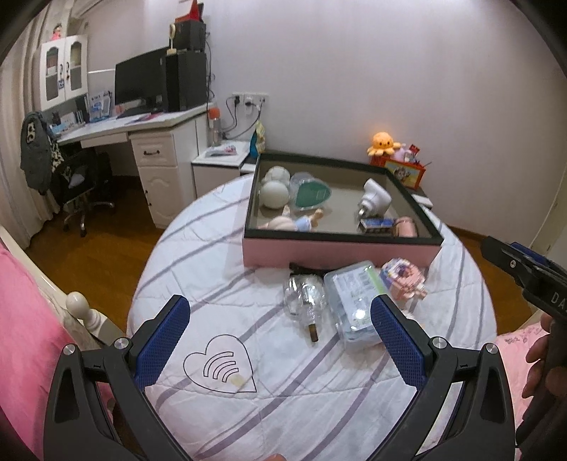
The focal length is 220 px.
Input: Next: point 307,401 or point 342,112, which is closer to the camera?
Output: point 307,401
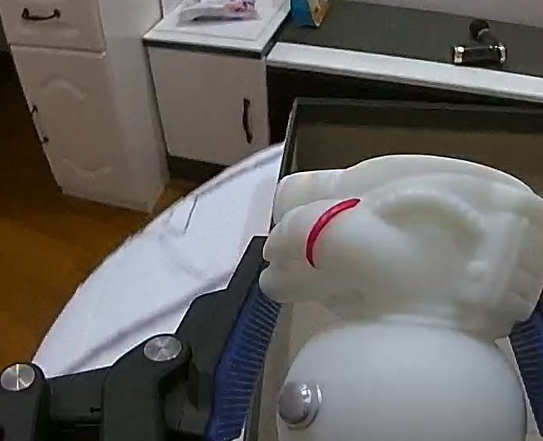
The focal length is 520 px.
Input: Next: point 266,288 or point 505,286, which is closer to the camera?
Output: point 505,286
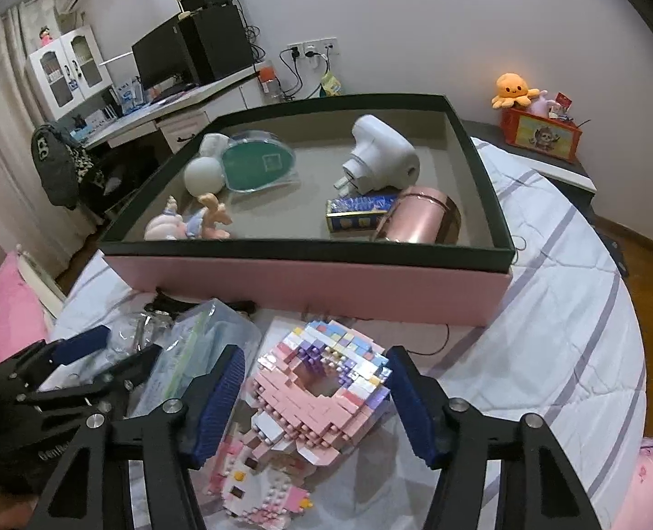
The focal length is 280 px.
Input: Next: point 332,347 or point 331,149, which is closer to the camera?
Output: point 332,347
